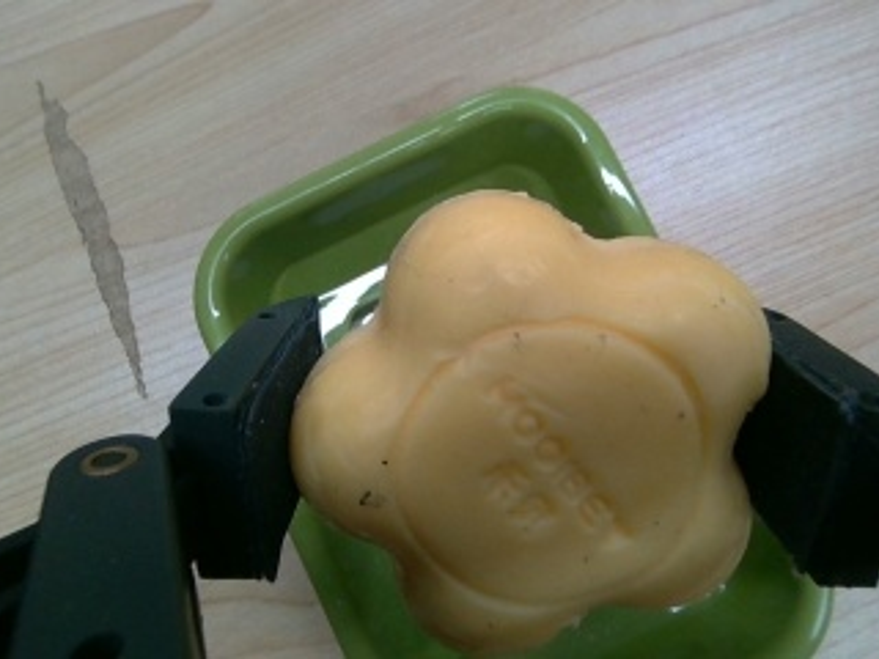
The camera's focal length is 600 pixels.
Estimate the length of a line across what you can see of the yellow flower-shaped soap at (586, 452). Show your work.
Real size ~ 5.6 cm
Edge pixels: (318, 365), (749, 505)
Size in pixels = sqrt((749 - 318)**2 + (505 - 365)**2) = 453 px
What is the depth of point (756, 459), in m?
0.081
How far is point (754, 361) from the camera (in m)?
0.071
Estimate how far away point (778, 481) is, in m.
0.077
